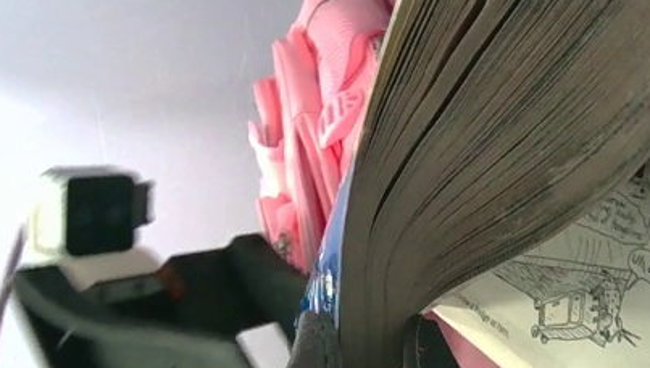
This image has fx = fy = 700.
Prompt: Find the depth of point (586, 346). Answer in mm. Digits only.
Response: 170

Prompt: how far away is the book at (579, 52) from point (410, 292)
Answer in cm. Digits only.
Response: 5.6

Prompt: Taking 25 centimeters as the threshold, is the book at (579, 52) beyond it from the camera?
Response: nope

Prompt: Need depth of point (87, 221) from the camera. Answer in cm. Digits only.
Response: 35.5

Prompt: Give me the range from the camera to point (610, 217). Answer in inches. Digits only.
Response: 6.5

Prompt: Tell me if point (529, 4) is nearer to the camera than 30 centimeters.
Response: yep

